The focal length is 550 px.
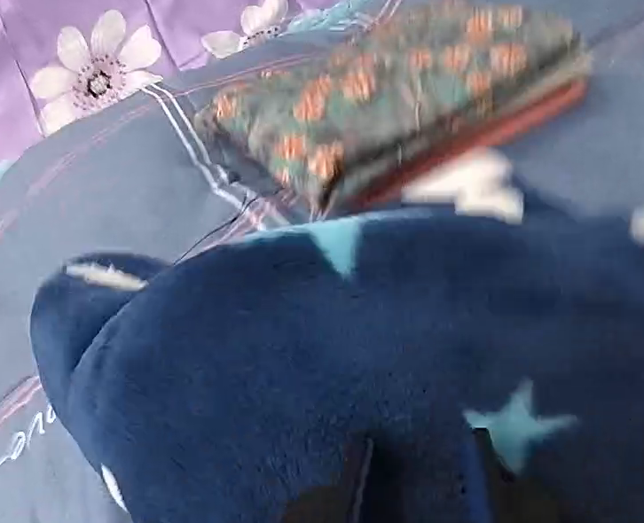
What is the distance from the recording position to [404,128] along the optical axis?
0.30 m

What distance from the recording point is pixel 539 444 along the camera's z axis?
110 mm

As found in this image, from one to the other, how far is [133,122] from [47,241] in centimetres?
16.7

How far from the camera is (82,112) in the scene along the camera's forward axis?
842 mm

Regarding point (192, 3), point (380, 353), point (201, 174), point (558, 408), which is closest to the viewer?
point (558, 408)

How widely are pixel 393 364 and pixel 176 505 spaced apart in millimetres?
64

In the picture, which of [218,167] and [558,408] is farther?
[218,167]

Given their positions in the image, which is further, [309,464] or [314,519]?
[309,464]

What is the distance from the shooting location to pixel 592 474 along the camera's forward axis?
0.333ft

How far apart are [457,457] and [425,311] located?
4.4 cm

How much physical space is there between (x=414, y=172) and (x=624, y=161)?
0.425ft

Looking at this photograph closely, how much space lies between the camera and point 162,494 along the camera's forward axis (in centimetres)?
12.3

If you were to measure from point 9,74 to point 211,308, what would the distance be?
0.90m

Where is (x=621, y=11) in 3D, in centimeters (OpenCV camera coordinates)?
(33.0, -30.3, 52.1)

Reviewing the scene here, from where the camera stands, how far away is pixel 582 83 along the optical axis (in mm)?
354

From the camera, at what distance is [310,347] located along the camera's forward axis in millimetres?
141

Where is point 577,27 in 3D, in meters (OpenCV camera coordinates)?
(0.272, -0.270, 0.525)

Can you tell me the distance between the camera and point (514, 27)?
0.34m

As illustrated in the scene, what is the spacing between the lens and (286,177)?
0.981 ft

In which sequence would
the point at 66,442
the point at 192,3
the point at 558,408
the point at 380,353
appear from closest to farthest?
1. the point at 558,408
2. the point at 380,353
3. the point at 66,442
4. the point at 192,3

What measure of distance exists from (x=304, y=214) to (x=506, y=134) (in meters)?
0.14

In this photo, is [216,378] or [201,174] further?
[201,174]

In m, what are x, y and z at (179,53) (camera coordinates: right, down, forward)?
(-0.255, -0.356, 0.876)
